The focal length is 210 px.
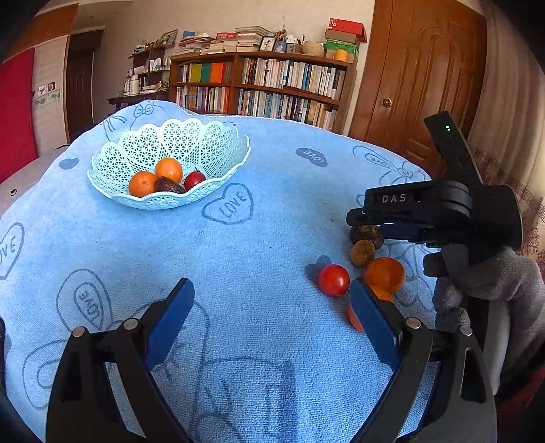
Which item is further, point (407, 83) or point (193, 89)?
point (193, 89)

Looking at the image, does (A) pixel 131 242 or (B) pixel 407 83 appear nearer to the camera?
(A) pixel 131 242

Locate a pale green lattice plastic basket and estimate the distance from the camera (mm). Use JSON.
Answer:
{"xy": [204, 143], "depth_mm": 310}

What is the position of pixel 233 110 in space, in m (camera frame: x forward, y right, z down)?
(1.454, -0.288, -0.884)

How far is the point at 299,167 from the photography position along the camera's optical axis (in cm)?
34.8

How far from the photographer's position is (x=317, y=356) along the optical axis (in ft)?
0.41

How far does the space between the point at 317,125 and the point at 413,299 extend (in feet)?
4.25

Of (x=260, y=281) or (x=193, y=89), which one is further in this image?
(x=193, y=89)

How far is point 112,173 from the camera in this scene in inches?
8.73

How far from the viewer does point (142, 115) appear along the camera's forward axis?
322 millimetres

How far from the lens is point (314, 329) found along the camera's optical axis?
0.465 ft

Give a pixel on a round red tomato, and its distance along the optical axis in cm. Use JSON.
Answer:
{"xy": [334, 280], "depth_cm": 16.0}

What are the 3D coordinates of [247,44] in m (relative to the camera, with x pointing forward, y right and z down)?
(1.058, -0.158, -1.253)

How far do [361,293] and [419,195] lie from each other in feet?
0.27

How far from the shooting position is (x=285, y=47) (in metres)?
1.04

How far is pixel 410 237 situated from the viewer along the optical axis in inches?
7.47

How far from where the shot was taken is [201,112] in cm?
159.5

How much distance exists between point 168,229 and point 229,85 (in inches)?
62.06

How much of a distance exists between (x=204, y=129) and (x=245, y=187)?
0.13 m

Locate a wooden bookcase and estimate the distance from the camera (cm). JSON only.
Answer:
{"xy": [259, 85], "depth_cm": 127.3}
